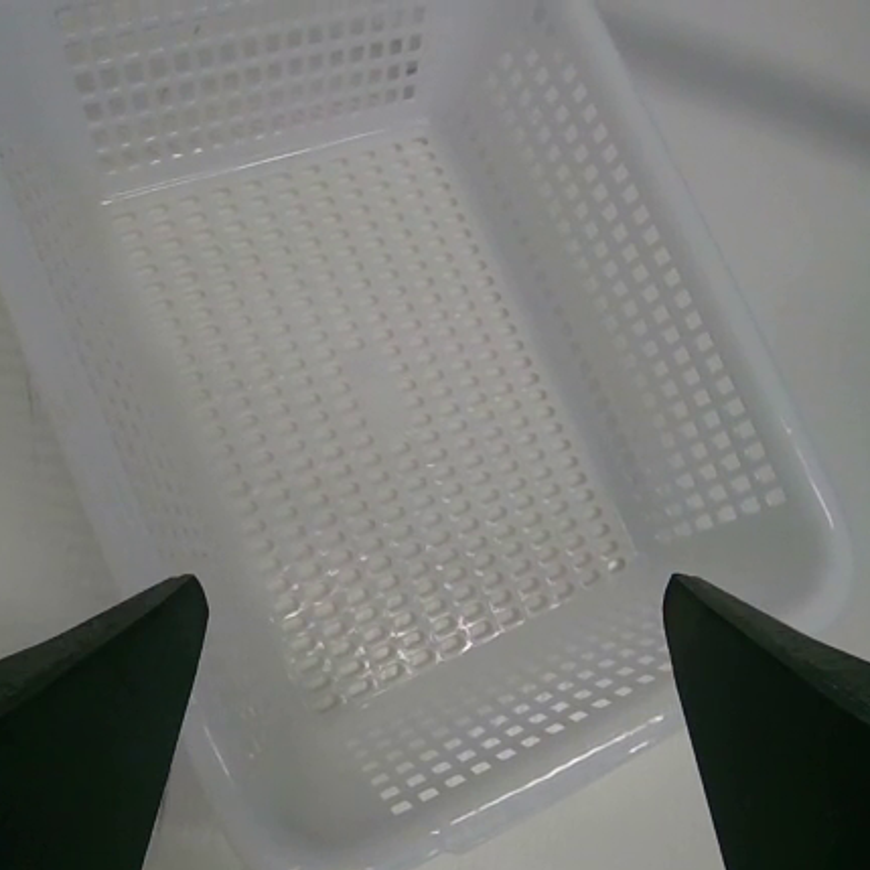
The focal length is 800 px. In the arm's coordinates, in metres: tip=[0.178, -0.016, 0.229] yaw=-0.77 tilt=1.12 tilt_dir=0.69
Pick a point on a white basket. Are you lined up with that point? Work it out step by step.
White basket: pixel (398, 359)
Going straight down, the gripper lands at: (330, 640)
Gap right in the image ≈ 0.030 m
Gap up in the image ≈ 0.137 m
Image right, in the arm's axes = (cos(yaw), sin(yaw)) = (cos(-0.77), sin(-0.77)) = (0.718, -0.696)
Image up, in the arm's axes = (-sin(yaw), cos(yaw)) = (0.696, 0.718)
Move = gap right × image right + gap up × image up = 0.030 × (0.718, -0.696) + 0.137 × (0.696, 0.718) = (0.117, 0.077) m
Target = tip + move = (0.178, -0.016) + (0.117, 0.077) = (0.295, 0.061) m
Distance to move = √(0.117² + 0.077²) = 0.140 m
Lined up (within 0.02 m)? 0.140 ≥ 0.02, so no
